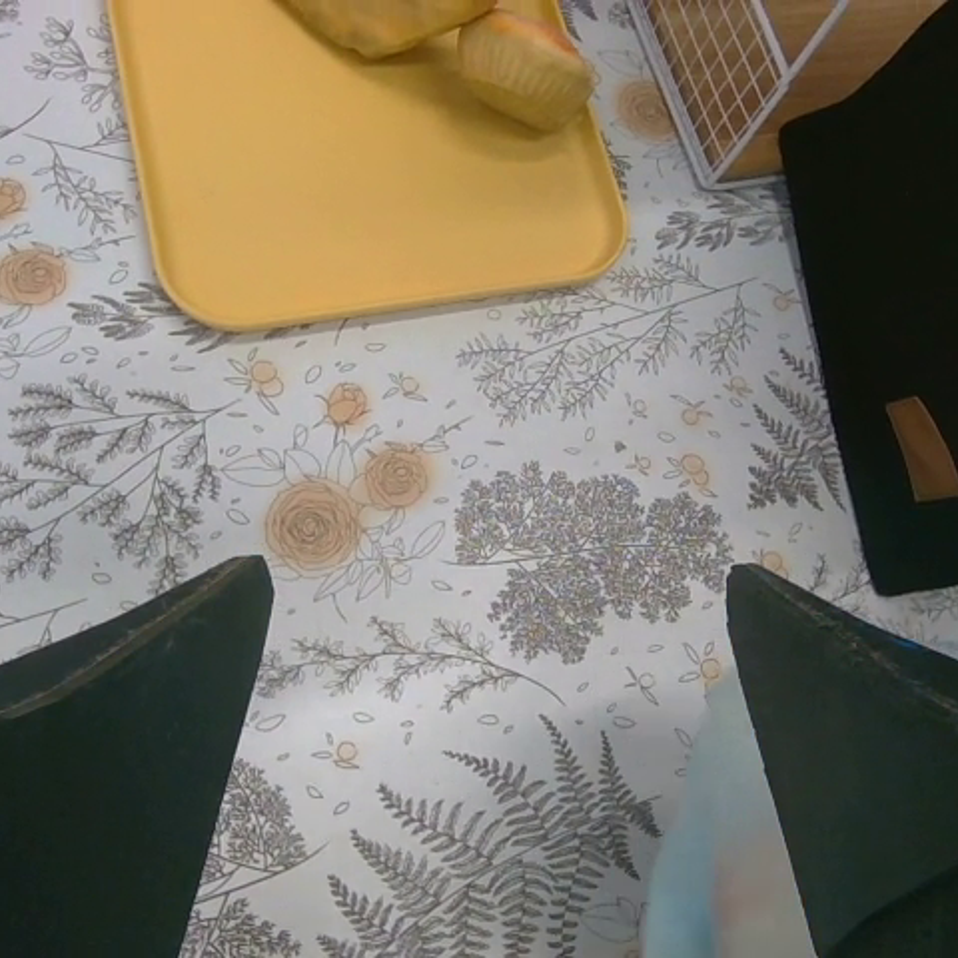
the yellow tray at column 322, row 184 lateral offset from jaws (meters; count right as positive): -0.09
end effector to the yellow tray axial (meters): 0.26
